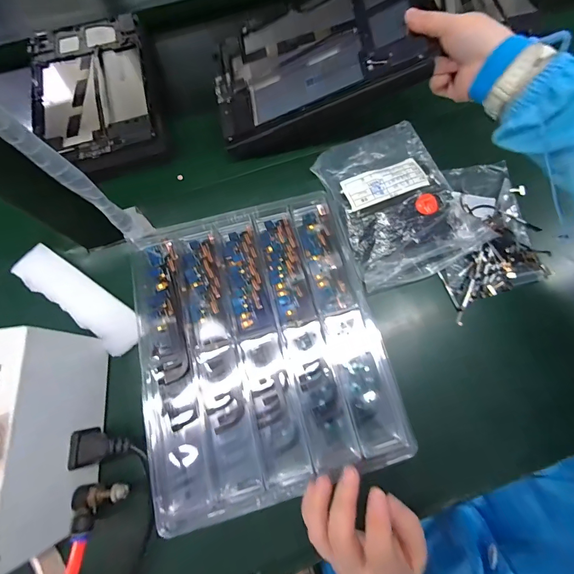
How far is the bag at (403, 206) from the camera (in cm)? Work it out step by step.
Edges: (372, 133), (437, 273)
Physical span ≈ 17.3 cm
Span in pixels = sqrt((437 - 372)^2 + (273 - 133)^2) = 154 px
Focal length ≈ 330 px
Distance from the camera = focal length * physical span / span in pixels = 330 * 17.3 / 154 = 37.1 cm
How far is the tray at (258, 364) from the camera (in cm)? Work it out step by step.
Edges: (201, 218), (290, 500)
Physical span ≈ 28.8 cm
Span in pixels = sqrt((290 - 201)^2 + (500 - 218)^2) = 296 px
Distance from the camera = focal length * physical span / span in pixels = 330 * 28.8 / 296 = 32.1 cm
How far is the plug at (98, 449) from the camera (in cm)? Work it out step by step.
Edges: (67, 460), (130, 444)
Physical span ≈ 5.4 cm
Span in pixels = sqrt((130 - 67)^2 + (460 - 444)^2) = 65 px
Distance from the camera = focal length * physical span / span in pixels = 330 * 5.4 / 65 = 27.4 cm
